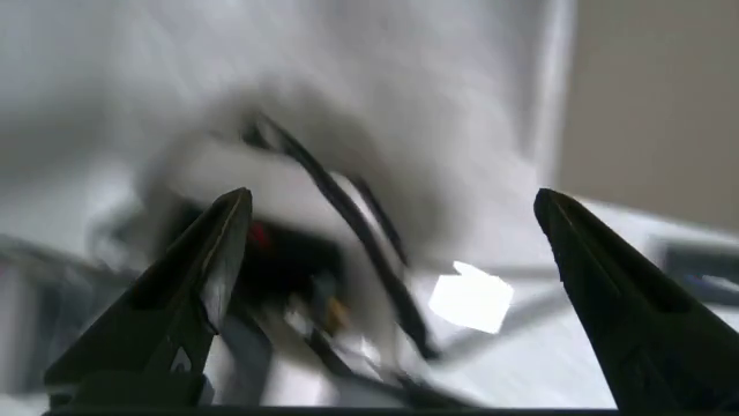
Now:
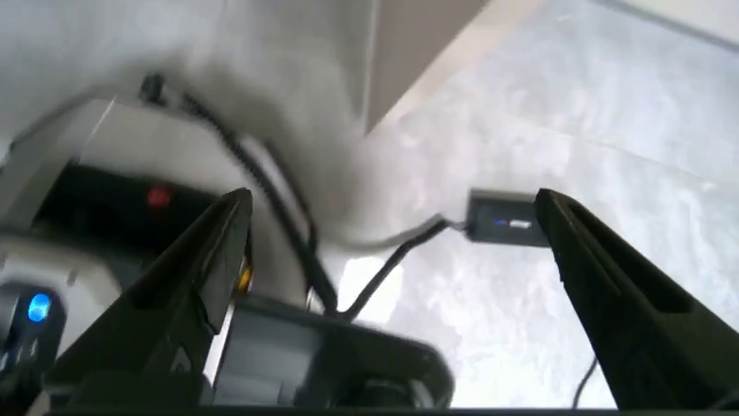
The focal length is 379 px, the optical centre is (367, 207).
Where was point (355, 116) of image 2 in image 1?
[520, 156]
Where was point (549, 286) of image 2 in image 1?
out of view
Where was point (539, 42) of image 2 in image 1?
out of view
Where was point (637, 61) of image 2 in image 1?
out of view
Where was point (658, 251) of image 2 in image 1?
out of view
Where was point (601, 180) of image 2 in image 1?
out of view
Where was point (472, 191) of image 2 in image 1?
[660, 234]
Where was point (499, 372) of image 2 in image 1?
out of view
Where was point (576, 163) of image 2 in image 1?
out of view
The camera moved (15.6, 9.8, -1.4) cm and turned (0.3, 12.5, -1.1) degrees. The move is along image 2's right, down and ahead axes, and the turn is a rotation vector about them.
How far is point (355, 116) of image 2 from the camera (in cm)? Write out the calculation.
Same point in image 1: (520, 156)
Lens distortion: small
With the camera's turn undone = (520, 156) rotated by (-0.3, -12.5, 1.1) degrees = (431, 163)
Shift in x = 431 - 355 = 76 px
Pixels from centre = 431 - 367 = 64 px
Depth = (focal length * move right - pixels from centre * move ahead) / shift = (379 * 15.6 - 64 * (-1.4)) / 76 = (5912.4 - (-89.6)) / 76 = 6002 / 76 = 79.0 cm
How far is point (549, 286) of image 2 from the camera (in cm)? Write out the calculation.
Same point in image 1: out of view, so can't triangulate
Estimated depth ≈ 84.3 cm
